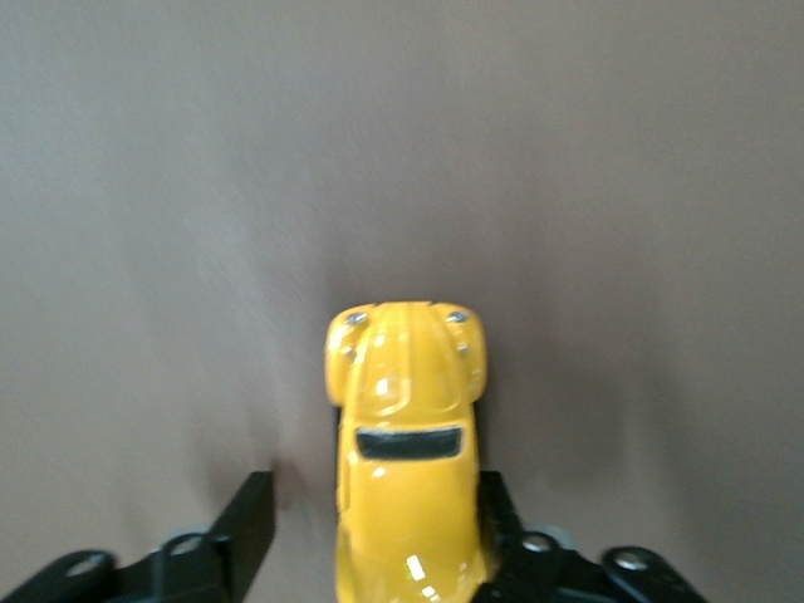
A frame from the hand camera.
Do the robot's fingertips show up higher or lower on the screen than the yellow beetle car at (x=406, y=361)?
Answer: Lower
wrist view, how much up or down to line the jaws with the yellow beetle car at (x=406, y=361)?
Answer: Up by 52 millimeters
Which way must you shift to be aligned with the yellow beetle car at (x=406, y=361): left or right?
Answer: Right
